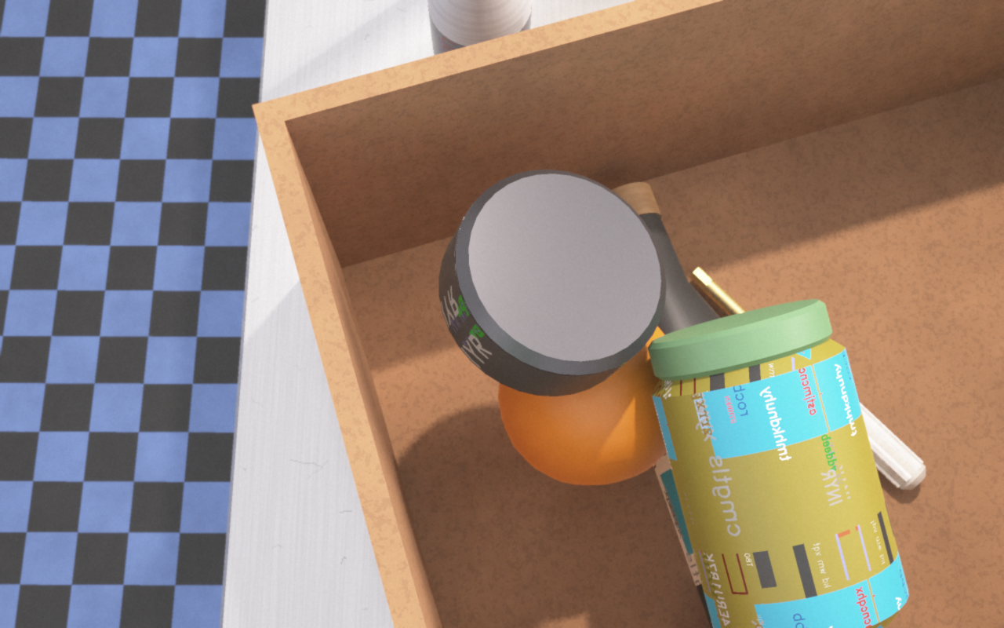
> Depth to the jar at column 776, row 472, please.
41.1 cm
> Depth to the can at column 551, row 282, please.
42.9 cm
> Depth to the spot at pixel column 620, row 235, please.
44.6 cm
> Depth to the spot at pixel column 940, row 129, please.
62.4 cm
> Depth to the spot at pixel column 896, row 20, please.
52.4 cm
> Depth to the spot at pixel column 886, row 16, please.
51.7 cm
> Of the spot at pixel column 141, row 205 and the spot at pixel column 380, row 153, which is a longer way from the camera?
the spot at pixel column 141, row 205
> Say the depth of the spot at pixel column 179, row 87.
146.0 cm
